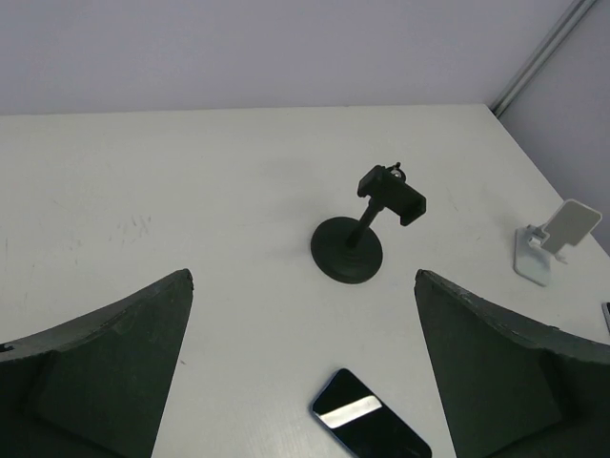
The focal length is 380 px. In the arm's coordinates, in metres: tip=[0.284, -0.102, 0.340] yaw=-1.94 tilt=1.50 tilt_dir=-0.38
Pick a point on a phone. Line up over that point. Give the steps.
Phone: at (363, 424)
Spot straight below the gripper: (229, 416)
Offset right in the picture ≈ 0.155 m
Offset up in the picture ≈ -0.002 m
Picture right, in the arm's axes = (cos(yaw), sin(yaw)) = (cos(-1.94), sin(-1.94)) = (-0.361, -0.933)
Picture up, in the arm's axes = (-sin(yaw), cos(yaw)) = (0.933, -0.361)
Move = offset right × picture right + offset up × picture up = 0.155 × (-0.361, -0.933) + (-0.002) × (0.933, -0.361) = (-0.058, -0.144) m
Target = tip + move = (0.284, -0.102) + (-0.058, -0.144) = (0.226, -0.246) m
Distance to move = √((-0.058)² + (-0.144)²) = 0.155 m
Lined up before moving (within 0.02 m)? 0.155 ≥ 0.02, so no
